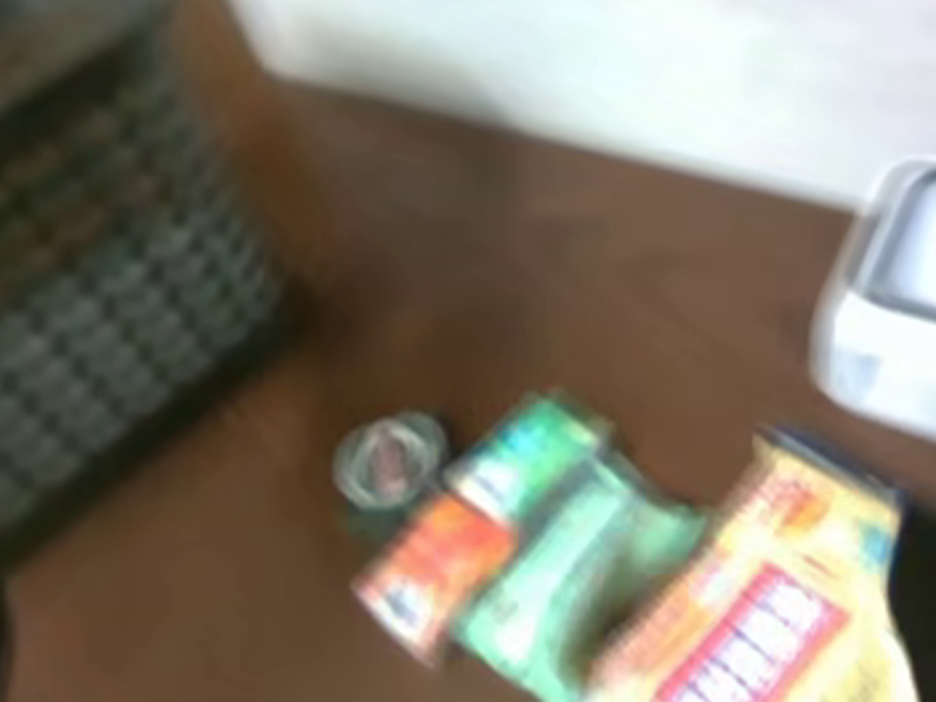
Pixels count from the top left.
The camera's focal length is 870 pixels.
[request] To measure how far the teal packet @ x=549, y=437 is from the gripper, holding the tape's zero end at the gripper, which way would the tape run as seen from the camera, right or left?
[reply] Right.
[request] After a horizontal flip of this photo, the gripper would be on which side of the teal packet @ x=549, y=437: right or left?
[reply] Right.
